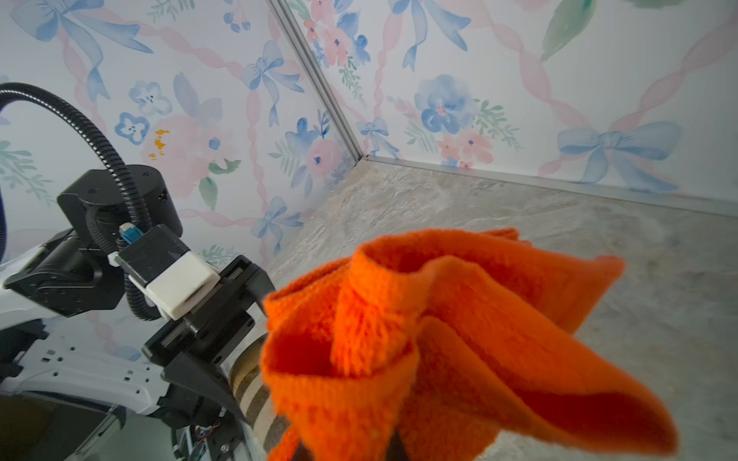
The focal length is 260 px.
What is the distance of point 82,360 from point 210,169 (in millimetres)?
456

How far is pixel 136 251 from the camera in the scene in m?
0.152

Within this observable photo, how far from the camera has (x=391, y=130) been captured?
30.18 inches

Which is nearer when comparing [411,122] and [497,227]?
[497,227]

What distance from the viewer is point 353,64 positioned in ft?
2.247

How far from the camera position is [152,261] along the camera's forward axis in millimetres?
152

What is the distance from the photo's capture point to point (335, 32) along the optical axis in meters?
0.649

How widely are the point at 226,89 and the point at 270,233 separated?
40.0cm

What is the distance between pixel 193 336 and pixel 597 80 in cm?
60.1

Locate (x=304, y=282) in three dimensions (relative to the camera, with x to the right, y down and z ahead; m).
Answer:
(-0.018, 0.018, 0.095)

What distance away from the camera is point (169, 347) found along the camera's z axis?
0.677 feet

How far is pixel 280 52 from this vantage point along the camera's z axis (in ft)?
2.424

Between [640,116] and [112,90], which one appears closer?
[640,116]

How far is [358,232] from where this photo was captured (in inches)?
27.65

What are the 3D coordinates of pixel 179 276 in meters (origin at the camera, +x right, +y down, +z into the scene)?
(-0.104, 0.025, 0.155)

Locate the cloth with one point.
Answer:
(459, 339)

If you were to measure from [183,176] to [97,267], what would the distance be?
1.602 feet

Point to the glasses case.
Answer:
[255,390]

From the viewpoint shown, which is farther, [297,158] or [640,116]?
[297,158]
